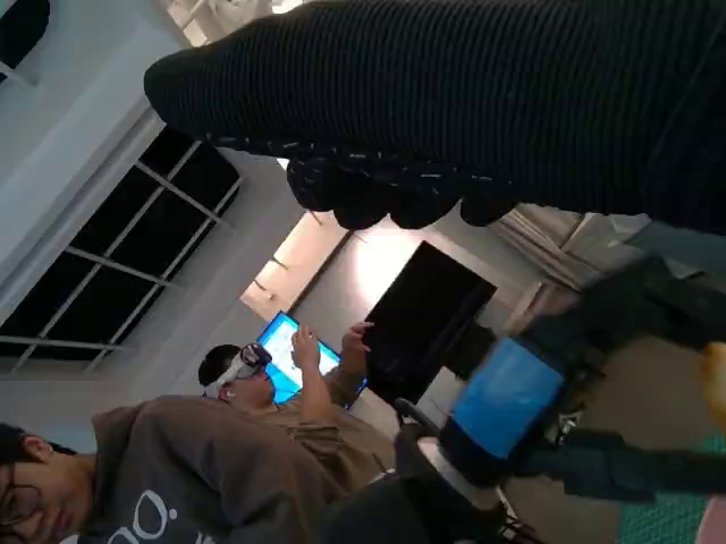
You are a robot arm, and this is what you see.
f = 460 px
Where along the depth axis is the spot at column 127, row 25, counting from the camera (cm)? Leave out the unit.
193
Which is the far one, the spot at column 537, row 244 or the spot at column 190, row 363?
spot at column 537, row 244
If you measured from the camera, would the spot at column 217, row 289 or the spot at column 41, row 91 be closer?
spot at column 41, row 91
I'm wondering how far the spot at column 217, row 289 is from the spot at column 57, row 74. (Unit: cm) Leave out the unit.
197
